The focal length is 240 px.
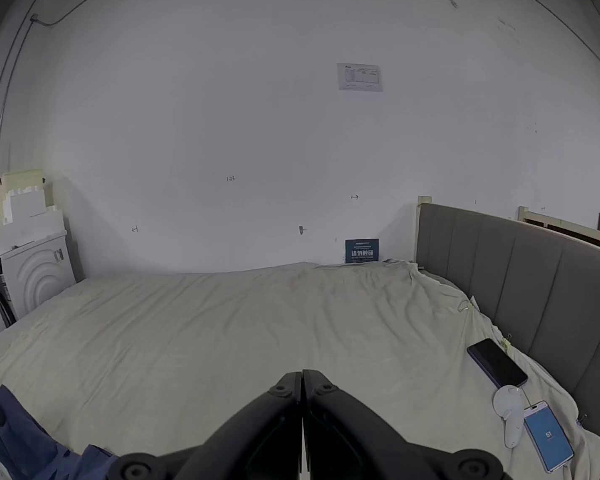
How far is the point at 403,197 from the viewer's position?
3.784ft

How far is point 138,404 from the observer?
338 millimetres

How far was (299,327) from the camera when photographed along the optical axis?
2.051 ft

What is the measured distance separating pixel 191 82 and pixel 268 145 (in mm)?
592

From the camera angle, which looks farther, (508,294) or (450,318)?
(450,318)

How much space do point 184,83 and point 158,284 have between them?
1071 mm

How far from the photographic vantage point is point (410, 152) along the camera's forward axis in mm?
1106

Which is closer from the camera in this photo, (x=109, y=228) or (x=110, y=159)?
(x=110, y=159)

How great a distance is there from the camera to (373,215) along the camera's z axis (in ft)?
3.87

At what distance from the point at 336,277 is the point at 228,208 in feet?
2.10

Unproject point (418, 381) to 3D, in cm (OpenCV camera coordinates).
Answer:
(24.3, 28.1, 38.6)

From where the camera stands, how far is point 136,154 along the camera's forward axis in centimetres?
111.8

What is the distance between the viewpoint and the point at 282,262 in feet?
4.04

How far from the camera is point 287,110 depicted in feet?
3.55

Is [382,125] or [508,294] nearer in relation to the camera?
[508,294]

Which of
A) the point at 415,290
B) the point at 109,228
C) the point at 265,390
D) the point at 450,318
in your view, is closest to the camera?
the point at 265,390

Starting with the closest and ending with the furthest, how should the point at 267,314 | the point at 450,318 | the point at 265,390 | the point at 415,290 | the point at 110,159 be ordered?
the point at 265,390 → the point at 450,318 → the point at 267,314 → the point at 415,290 → the point at 110,159

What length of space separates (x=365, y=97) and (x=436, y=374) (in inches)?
47.44

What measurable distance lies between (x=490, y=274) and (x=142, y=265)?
5.455 ft

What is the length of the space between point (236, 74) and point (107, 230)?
1192mm

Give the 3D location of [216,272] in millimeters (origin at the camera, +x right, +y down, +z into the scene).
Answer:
(-459, 168, 1247)

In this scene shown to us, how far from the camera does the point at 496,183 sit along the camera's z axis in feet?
3.62

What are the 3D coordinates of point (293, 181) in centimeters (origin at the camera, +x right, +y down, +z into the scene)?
(-3.4, -28.6, 115.4)
